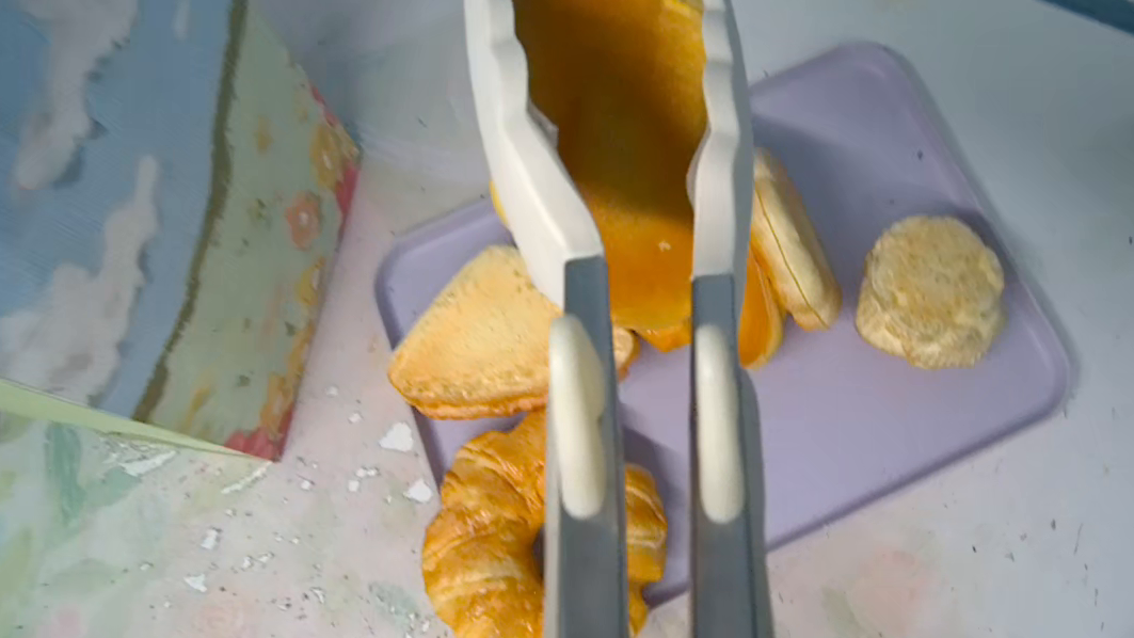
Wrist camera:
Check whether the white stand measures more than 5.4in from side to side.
I can't tell, because I don't see any white stand.
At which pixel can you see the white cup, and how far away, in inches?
I can't spot any white cup.
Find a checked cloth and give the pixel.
There isn't a checked cloth in this view.
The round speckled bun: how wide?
3.2in
